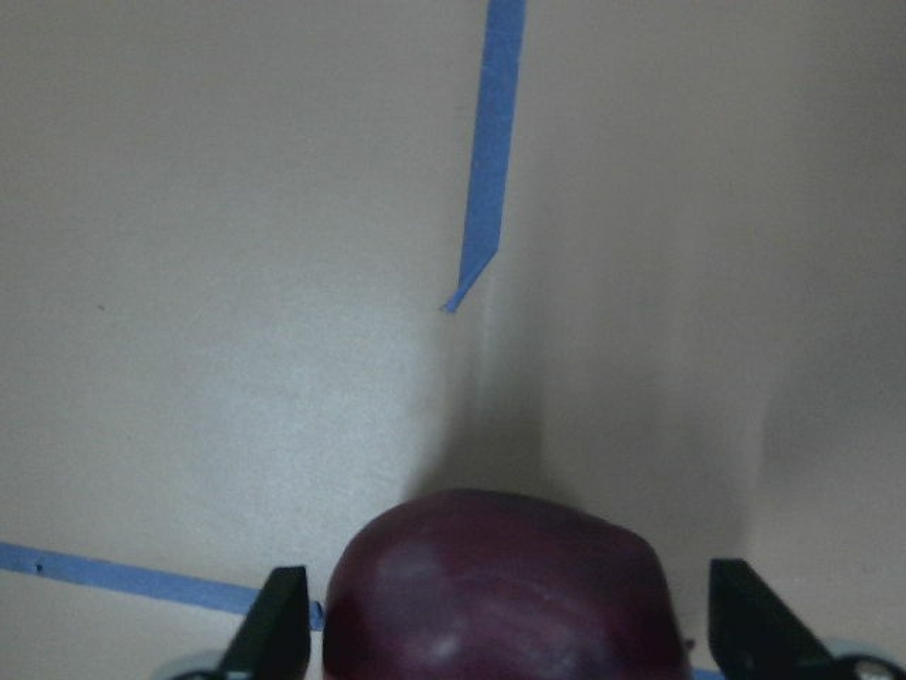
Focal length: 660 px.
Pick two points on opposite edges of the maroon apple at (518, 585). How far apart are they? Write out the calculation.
True span ≈ 8.3 cm
Edges: (330, 585), (666, 585)
Apparent span = 666 − 330 = 336 px
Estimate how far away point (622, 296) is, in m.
0.177
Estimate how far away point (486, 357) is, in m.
0.185
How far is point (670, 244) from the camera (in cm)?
17.3
